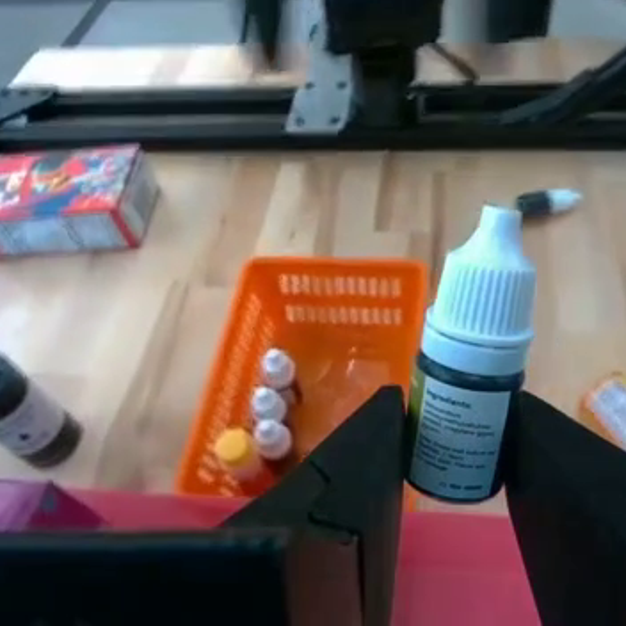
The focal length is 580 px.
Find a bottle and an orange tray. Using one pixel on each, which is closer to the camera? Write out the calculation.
Bottle: at (468, 377), depth ≈ 8.9 cm
Orange tray: at (329, 308), depth ≈ 37.1 cm
Comparison: 8.9 < 37.1
Closer to the camera: bottle
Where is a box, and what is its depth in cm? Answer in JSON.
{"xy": [57, 200], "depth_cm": 42.0}
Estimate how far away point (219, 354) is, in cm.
31.3
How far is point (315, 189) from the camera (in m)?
0.475
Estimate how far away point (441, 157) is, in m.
0.490
